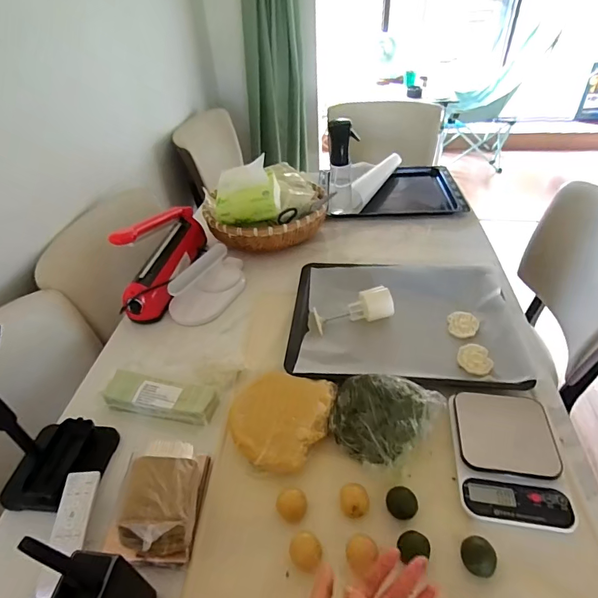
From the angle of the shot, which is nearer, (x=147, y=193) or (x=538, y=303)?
(x=538, y=303)

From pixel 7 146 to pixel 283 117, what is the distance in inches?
49.74

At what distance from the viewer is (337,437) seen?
0.56 metres

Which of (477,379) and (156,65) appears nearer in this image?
(477,379)

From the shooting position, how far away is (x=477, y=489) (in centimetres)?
51.1

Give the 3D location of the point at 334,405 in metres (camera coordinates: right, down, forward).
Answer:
(0.053, 0.158, 0.599)

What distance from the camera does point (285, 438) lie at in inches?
22.06

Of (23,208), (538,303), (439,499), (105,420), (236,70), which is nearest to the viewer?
(439,499)

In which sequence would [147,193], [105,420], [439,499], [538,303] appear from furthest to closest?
[147,193]
[538,303]
[105,420]
[439,499]

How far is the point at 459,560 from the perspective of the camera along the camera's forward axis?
46.0 cm

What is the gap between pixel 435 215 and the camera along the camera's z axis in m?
1.06

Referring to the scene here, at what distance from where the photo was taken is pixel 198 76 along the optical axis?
5.607 ft

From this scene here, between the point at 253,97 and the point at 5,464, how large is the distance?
5.243 feet

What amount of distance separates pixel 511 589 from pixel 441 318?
0.43 m

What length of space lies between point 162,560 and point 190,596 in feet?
0.17

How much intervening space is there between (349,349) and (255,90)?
4.750 feet

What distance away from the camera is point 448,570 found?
45.7cm

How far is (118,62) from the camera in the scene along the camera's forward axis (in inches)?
48.94

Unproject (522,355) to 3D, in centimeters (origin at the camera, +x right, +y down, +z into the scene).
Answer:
(36.1, 9.1, 65.5)

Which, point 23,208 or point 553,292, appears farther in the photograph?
point 553,292

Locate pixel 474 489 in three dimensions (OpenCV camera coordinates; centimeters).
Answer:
(22.2, 24.0, 51.0)

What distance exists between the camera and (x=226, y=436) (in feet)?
2.00

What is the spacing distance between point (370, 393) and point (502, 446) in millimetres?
183
